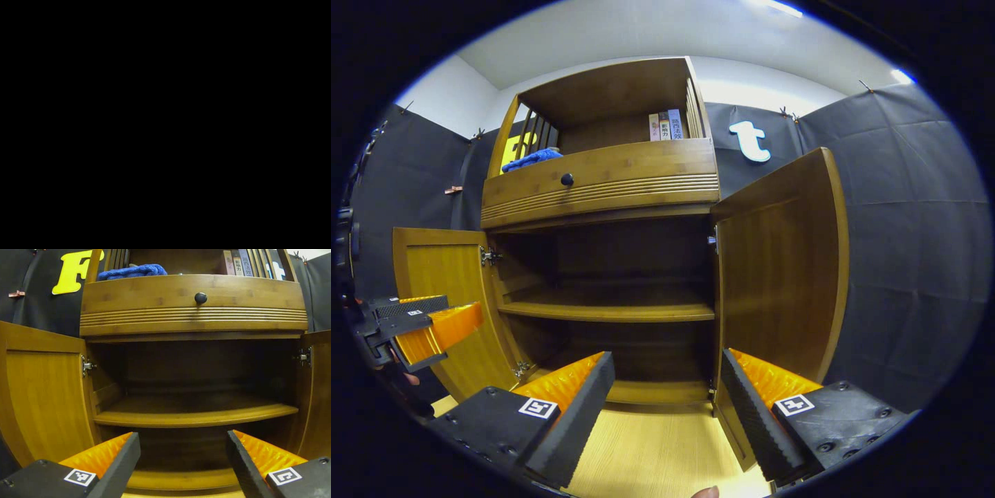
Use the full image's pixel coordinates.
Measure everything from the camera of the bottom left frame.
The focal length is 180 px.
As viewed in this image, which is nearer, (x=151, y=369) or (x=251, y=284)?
(x=251, y=284)

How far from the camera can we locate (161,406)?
1.790 feet

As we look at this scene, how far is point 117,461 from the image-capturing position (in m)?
0.104

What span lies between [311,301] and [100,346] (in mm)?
1380

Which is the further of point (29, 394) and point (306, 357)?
point (306, 357)

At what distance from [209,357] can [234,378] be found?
15.3cm

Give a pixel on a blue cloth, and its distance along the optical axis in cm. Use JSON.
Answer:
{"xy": [132, 272], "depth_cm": 41.0}

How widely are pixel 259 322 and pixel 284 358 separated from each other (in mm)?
200

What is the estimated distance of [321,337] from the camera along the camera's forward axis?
0.277 metres

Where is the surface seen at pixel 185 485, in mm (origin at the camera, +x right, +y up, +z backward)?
(52, -417, -484)

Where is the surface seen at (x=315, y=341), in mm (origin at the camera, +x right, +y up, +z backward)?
(337, 68, -299)

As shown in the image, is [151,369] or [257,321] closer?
[257,321]

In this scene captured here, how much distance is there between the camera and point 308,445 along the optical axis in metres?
0.313

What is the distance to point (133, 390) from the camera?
756mm

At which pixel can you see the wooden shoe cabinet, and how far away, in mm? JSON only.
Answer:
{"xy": [194, 307], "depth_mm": 363}

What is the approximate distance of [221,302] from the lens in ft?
1.167

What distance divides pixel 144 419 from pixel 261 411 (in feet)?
0.966

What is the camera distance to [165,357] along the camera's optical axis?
73.6 cm

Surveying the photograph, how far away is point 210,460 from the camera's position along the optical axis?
0.616 metres
